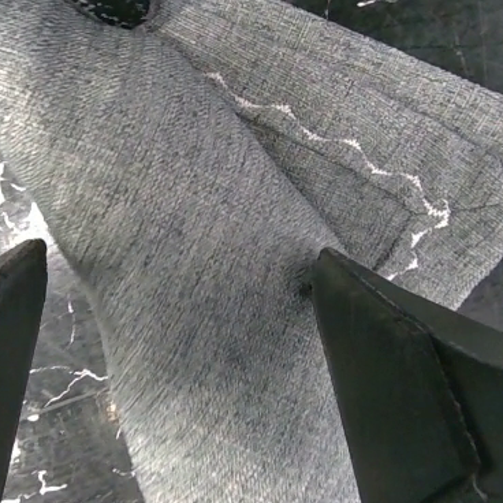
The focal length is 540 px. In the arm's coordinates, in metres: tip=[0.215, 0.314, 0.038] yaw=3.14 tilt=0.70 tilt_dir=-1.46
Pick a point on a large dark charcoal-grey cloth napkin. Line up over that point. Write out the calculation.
Large dark charcoal-grey cloth napkin: pixel (230, 138)
Spot straight below the gripper: (172, 258)
Error right in the image ≈ 0.016 m
Error up in the image ≈ 0.034 m
Image right, in the arm's axes = (cos(yaw), sin(yaw)) = (cos(3.14), sin(3.14)) = (-1.000, 0.002)
Image up, in the arm's axes = (-sin(yaw), cos(yaw)) = (-0.002, -1.000)
Move = error right * image right + error up * image up = 0.016 * (-1.000, 0.002) + 0.034 * (-0.002, -1.000) = (-0.016, -0.034) m
New position = tip + move = (0.215, 0.314) + (-0.016, -0.034) = (0.199, 0.280) m
Distance to move = sqrt((-0.016)^2 + (-0.034)^2) = 0.038 m
Lined up before moving (within 0.02 m)? 0.038 >= 0.02, so no
